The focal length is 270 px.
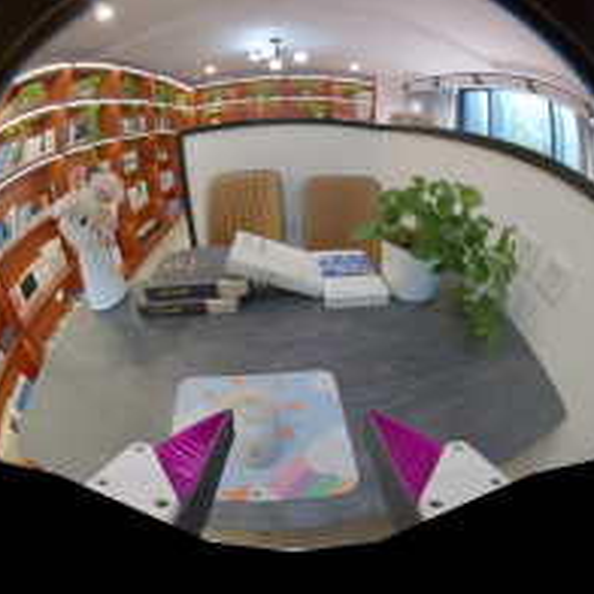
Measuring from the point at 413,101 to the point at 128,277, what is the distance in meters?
4.852

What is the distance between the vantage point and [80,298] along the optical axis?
4.924ft

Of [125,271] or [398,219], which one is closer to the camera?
[398,219]

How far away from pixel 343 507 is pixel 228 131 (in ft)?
5.163

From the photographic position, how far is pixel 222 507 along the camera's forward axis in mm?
237

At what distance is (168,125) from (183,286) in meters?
3.653

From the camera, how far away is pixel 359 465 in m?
0.288

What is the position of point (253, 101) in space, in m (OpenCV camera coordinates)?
(-0.726, -3.330, 3.519)

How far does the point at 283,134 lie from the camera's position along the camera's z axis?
1244 millimetres

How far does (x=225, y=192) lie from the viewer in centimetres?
127.8

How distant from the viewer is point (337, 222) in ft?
3.707

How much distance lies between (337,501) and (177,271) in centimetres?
54.9

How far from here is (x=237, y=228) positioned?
1385mm

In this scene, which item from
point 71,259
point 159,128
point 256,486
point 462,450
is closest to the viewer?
point 462,450

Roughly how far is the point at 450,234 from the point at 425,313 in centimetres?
20.7

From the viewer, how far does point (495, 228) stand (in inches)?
22.00

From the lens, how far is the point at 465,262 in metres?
0.439

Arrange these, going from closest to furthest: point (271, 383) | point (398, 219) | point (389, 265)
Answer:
point (271, 383)
point (398, 219)
point (389, 265)

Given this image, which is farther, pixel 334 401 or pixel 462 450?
pixel 334 401

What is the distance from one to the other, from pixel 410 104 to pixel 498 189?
441.1 cm

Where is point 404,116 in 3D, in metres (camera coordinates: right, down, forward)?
(0.510, -0.868, 0.960)

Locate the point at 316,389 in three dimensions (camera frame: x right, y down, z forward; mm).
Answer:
(30, 141, 389)

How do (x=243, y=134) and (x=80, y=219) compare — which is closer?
(x=80, y=219)
